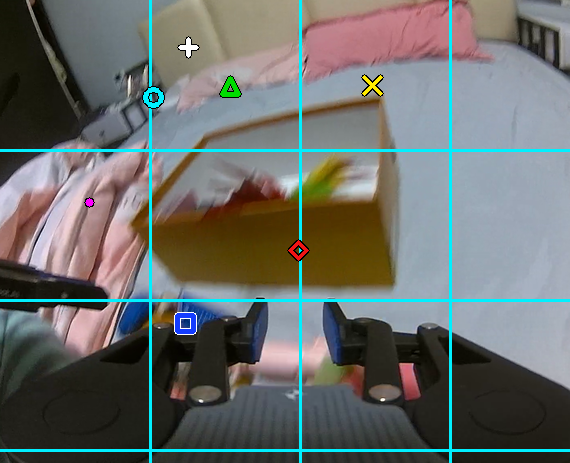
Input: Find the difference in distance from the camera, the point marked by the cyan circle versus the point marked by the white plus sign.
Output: around 20.7 cm
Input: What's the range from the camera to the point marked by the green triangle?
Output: around 112.1 cm
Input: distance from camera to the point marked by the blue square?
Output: around 21.0 cm
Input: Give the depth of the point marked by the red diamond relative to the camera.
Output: around 27.4 cm
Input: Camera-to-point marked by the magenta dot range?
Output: around 42.6 cm
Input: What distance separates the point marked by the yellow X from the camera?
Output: around 71.8 cm
